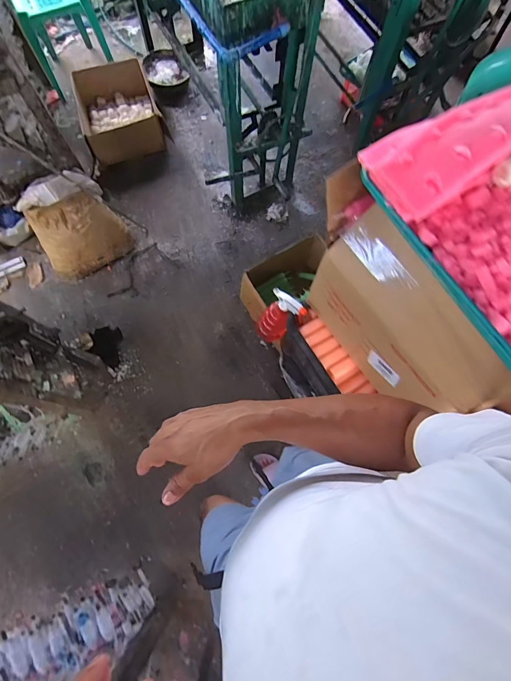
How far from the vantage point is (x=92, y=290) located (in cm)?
172.4

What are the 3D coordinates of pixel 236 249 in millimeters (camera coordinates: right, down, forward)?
(-101, -490, 1798)

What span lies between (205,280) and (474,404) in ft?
4.634

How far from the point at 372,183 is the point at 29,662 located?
5.092ft

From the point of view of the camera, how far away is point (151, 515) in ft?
4.633

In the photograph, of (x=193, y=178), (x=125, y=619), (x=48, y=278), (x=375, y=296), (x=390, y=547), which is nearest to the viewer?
(x=390, y=547)

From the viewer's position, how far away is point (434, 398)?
574mm

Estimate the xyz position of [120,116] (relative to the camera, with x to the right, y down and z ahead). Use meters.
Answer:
(-0.836, -1.387, 2.081)

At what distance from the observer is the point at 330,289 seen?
2.247 ft

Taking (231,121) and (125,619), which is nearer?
(125,619)

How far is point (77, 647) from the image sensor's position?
1023mm

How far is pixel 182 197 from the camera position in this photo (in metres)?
1.940

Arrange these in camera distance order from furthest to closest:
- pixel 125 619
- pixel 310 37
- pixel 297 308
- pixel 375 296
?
pixel 310 37, pixel 125 619, pixel 297 308, pixel 375 296

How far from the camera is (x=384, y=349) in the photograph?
2.061 ft

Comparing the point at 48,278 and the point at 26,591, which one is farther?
the point at 48,278

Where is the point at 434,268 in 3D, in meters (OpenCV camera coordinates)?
(0.242, -0.097, 0.452)

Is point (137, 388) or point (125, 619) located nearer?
point (125, 619)

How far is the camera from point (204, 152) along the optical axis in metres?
2.059

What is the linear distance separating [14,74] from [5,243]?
2.728 ft

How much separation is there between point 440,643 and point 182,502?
1.432m

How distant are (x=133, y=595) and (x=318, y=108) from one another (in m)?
2.751

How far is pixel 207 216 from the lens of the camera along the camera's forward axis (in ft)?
6.185

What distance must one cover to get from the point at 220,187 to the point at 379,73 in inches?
39.78
